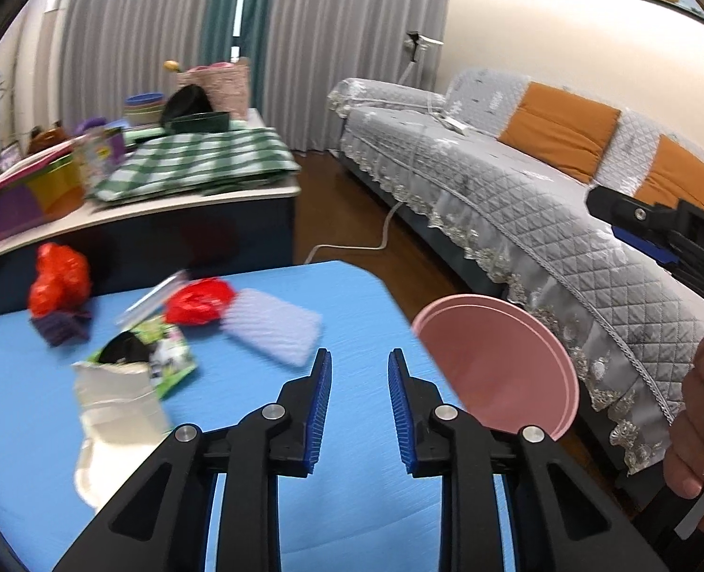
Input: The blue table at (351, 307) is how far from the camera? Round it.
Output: 0.32 metres
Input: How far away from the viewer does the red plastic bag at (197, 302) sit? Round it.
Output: 0.25 metres
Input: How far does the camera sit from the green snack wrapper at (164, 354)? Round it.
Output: 0.21 metres
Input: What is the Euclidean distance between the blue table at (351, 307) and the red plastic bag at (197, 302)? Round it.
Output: 0.16 metres
